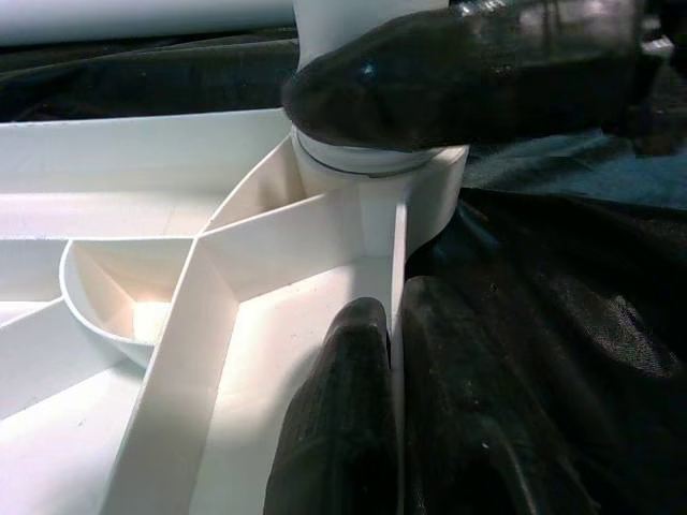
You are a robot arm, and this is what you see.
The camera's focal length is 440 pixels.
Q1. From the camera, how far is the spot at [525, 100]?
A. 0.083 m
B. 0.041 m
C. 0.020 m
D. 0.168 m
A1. A

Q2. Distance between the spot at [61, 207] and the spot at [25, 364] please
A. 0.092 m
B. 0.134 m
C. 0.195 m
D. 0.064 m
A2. A

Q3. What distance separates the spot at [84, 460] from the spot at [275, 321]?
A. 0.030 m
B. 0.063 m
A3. B

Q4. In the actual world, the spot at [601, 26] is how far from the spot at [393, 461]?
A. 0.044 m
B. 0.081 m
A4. B

